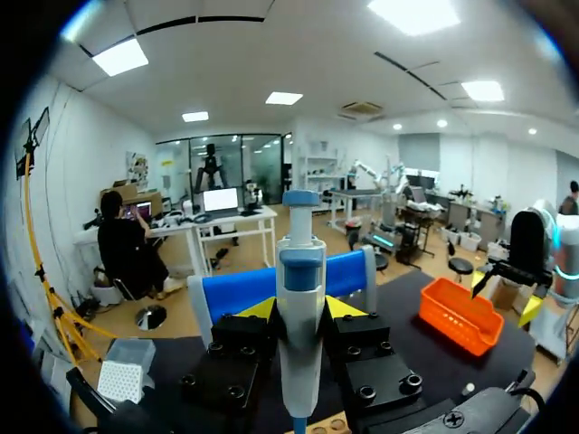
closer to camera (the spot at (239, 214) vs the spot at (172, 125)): The spot at (239, 214).
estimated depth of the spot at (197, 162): 483 centimeters.
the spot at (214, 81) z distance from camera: 210 centimeters.
